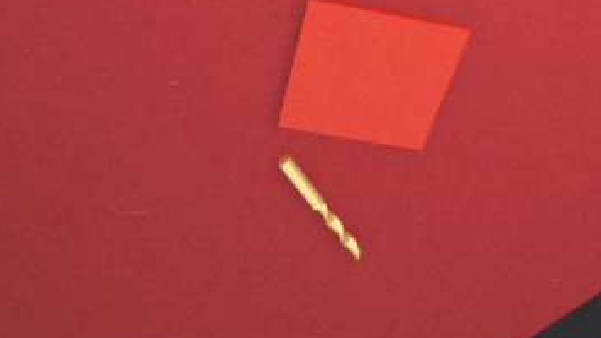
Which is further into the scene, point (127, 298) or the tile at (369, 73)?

Point (127, 298)

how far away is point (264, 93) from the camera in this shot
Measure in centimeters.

About 33.3 cm

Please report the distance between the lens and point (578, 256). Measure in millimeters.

About 404 mm

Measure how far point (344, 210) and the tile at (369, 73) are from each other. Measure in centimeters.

About 8.8 cm

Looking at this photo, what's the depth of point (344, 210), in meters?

About 0.383 m

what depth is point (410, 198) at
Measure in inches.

About 14.8 in

